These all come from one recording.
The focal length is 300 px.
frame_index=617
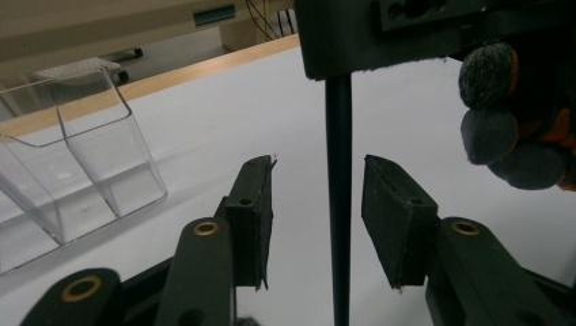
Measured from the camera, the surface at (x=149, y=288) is 7 cm away.
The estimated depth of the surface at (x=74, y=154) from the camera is 19 cm.
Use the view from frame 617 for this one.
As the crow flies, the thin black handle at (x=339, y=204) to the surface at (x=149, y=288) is 5 cm.
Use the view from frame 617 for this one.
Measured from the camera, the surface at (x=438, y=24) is 7 cm away.
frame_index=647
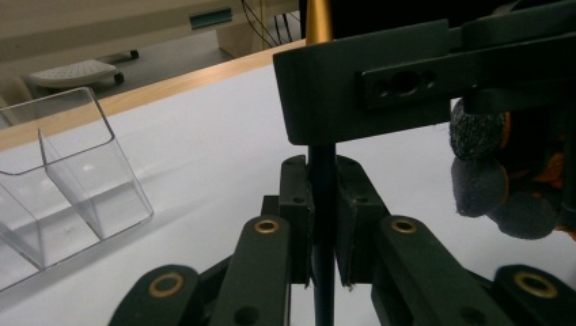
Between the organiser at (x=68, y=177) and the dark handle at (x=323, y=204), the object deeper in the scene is the organiser.
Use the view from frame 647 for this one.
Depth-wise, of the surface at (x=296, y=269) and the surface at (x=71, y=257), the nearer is the surface at (x=296, y=269).
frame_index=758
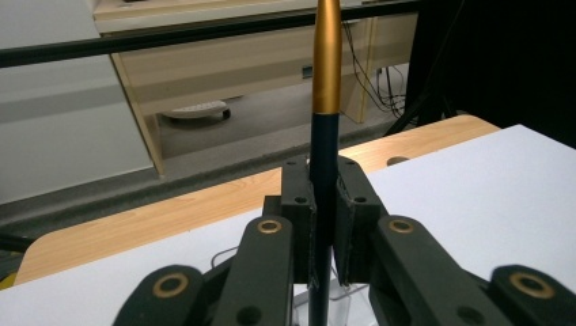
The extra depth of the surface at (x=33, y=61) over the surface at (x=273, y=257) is 70 cm.
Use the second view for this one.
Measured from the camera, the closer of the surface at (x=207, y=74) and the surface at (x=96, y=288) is the surface at (x=96, y=288).
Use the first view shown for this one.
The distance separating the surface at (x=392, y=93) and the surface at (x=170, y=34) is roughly 128 cm.
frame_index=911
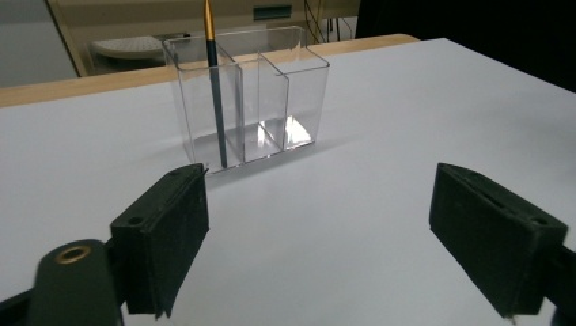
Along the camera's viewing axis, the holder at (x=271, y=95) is 24 cm out.
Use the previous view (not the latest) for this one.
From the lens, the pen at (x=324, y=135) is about 9 cm away.
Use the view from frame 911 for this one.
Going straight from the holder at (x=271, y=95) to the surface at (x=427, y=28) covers 136 cm.
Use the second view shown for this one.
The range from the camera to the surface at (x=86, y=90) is 22 cm.
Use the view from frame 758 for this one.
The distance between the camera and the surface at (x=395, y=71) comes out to 184 cm.
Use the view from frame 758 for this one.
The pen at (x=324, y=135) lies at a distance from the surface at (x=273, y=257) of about 4 cm.
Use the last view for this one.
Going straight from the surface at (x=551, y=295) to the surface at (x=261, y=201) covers 20 cm.
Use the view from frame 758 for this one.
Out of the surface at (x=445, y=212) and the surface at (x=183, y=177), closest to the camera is the surface at (x=445, y=212).
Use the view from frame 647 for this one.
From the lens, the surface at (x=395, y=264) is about 6 cm away.
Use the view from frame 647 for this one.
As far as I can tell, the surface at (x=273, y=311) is 5 cm from the camera.
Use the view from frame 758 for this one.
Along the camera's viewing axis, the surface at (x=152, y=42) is 84 cm out.
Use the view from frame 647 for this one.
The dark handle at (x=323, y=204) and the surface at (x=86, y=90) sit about 21 cm from each other.
